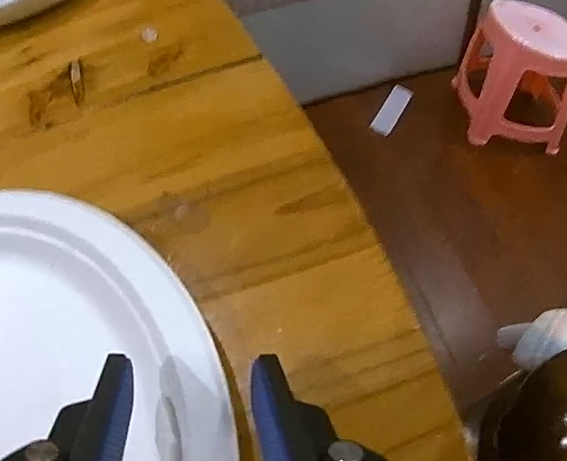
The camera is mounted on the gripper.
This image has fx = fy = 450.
1. From the camera, how far is point 384,4? (Unit: centimeters)
Point 384,4 sits about 96 centimeters away.
2. What's the additional depth of point 464,33 compared with point 463,274? (Unit: centimeters)
Something like 24 centimeters.
3. Checking: how far is point 385,314 from my camera right now? (Unit: centimeters)
Somewhere near 16 centimeters.
4. What's the straight distance from point 385,314 over to point 290,379? (Unit: centimeters)
4 centimeters or so.
5. How far does point 255,23 sit from point 384,4? (Unit: centimeters)
Close to 33 centimeters.
